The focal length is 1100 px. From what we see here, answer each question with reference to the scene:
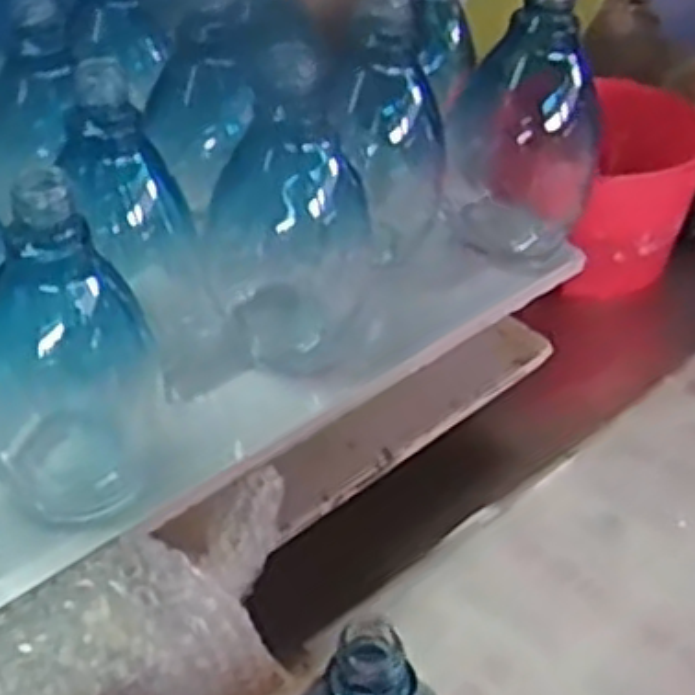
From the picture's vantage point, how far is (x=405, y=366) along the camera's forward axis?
529 mm

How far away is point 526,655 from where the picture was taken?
53.4 centimetres

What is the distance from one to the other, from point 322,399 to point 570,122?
7.03 inches

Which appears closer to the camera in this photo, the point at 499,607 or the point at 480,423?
the point at 499,607

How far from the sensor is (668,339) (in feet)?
2.529

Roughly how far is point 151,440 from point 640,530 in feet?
0.923

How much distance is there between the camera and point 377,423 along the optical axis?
1.853ft

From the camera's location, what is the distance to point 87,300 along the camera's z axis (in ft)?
1.252

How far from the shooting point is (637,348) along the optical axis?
2.513 ft

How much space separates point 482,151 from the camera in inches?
23.79

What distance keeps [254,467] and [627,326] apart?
37.5 centimetres

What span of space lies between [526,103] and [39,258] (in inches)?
10.76

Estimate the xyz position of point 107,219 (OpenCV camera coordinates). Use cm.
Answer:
(-9.9, -5.3, 44.2)

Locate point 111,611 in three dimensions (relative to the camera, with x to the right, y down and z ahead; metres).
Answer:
(-0.085, 0.094, 0.391)

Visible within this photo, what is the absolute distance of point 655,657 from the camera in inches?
21.22

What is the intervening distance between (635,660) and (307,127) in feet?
0.934

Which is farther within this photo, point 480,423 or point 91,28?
point 480,423

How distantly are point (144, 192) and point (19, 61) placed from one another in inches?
3.92

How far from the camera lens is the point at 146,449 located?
445mm

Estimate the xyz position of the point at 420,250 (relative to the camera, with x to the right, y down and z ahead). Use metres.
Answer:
(0.035, -0.050, 0.571)
